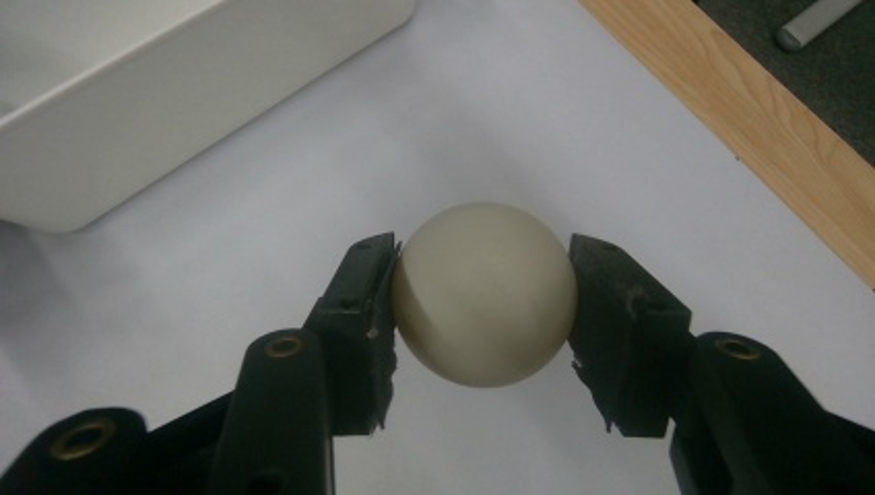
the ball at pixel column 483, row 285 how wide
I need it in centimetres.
3.7 centimetres.
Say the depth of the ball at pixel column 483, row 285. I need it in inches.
3.5 inches.
